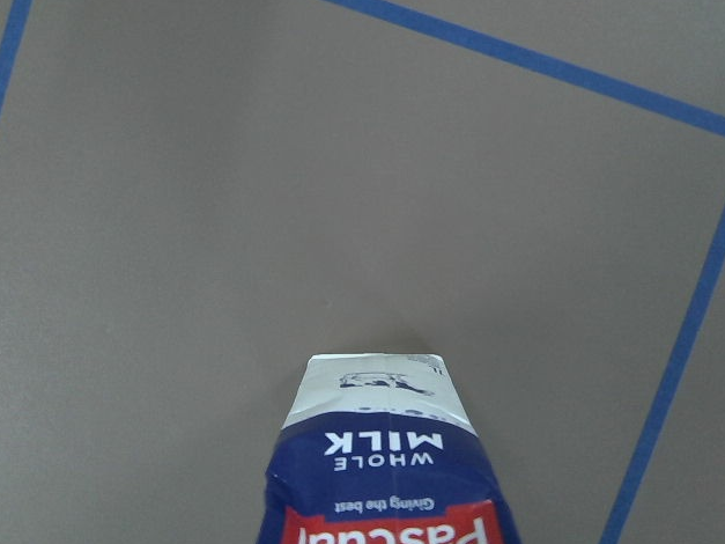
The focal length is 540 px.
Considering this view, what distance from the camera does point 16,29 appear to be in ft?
0.938

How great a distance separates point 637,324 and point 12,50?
36.8 cm

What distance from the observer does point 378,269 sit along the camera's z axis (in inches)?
11.51

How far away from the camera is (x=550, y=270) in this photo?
0.291 meters

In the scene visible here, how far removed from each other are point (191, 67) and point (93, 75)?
0.175 feet

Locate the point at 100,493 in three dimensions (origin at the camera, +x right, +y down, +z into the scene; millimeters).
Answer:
(-149, 126, 304)

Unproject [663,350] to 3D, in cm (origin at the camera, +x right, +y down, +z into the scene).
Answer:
(16.4, 4.3, 29.3)

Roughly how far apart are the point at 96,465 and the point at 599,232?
308 mm

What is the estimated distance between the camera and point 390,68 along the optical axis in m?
0.284

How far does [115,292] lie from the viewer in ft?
0.970

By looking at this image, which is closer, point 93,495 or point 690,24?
point 690,24

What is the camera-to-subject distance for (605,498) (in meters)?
0.300

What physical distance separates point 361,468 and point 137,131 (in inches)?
8.74

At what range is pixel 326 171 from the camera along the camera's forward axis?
289mm

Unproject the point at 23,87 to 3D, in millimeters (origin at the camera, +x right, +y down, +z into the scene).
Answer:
(-182, -99, 288)

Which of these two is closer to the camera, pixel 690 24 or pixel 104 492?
pixel 690 24

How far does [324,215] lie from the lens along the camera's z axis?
29.1 cm

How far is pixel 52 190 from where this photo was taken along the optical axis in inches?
11.50

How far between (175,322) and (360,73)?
0.168 metres

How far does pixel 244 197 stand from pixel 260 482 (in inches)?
6.27
